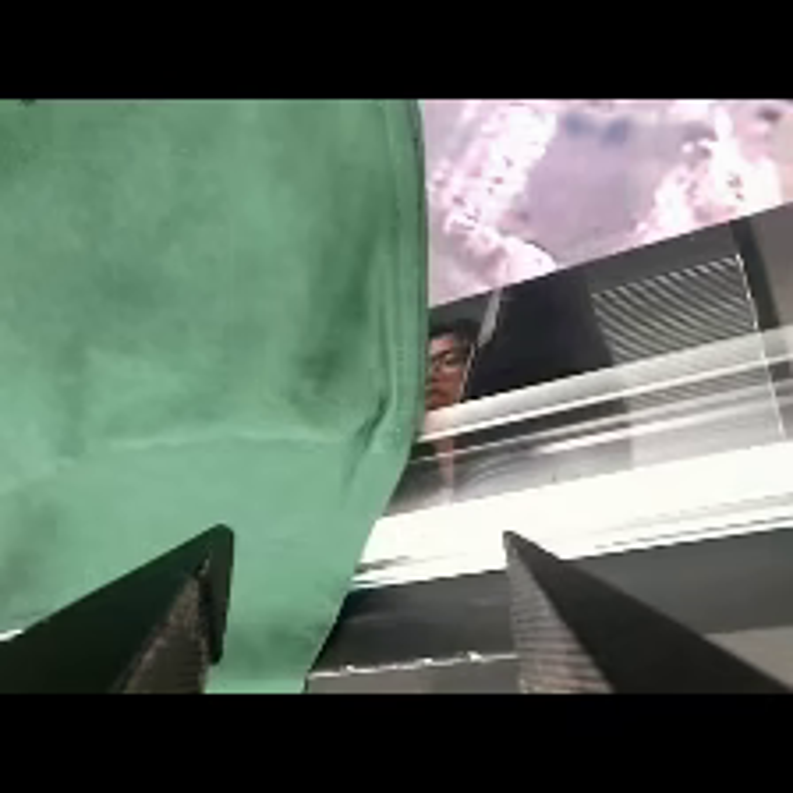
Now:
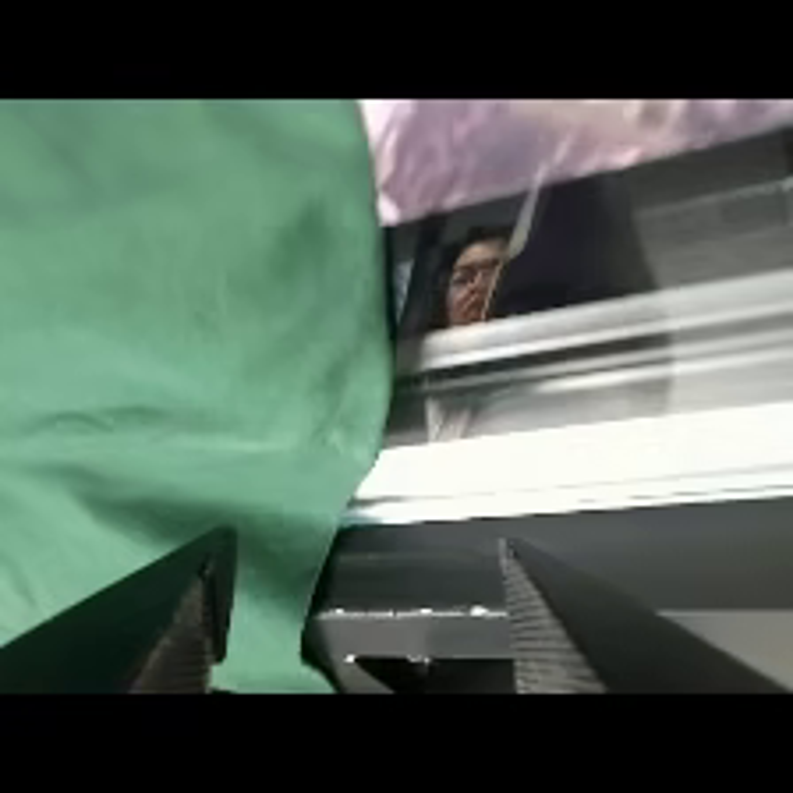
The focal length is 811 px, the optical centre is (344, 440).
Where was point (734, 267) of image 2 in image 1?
[674, 343]
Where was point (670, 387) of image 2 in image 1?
[633, 447]
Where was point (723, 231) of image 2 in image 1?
[662, 315]
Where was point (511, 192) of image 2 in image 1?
[480, 292]
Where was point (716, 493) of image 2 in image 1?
[684, 539]
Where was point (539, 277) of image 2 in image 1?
[510, 360]
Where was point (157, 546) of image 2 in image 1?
hidden
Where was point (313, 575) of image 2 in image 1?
[322, 638]
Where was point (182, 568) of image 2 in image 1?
on the gripper
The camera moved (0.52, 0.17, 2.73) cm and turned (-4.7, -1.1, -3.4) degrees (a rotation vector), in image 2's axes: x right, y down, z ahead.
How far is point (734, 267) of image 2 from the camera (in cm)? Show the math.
Match in image 1: (674, 343)
Lens distortion: small
With the camera's turn undone = (674, 343) rotated by (4.7, 1.1, 3.4) degrees = (704, 294)
Shift in x = 704 - 734 = -30 px
Pixels from centre = 704 - 344 = 360 px
Depth = (focal length * move right - pixels from centre * move ahead) / shift = (811 * 0.52 - 360 * 2.73) / (-30) = (421.72 - 982.8) / (-30) = -561.08 / (-30) = 18.7 cm
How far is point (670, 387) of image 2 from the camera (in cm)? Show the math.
Match in image 1: (633, 447)
Lens distortion: small
With the camera's turn undone = (633, 447) rotated by (4.7, 1.1, 3.4) degrees = (652, 398)
Shift in x = 652 - 670 = -18 px
Pixels from centre = 652 - 344 = 308 px
Depth = (focal length * move right - pixels from centre * move ahead) / shift = (811 * 0.52 - 308 * 2.73) / (-18) = (421.72 - 840.84) / (-18) = -419.12 / (-18) = 23.3 cm
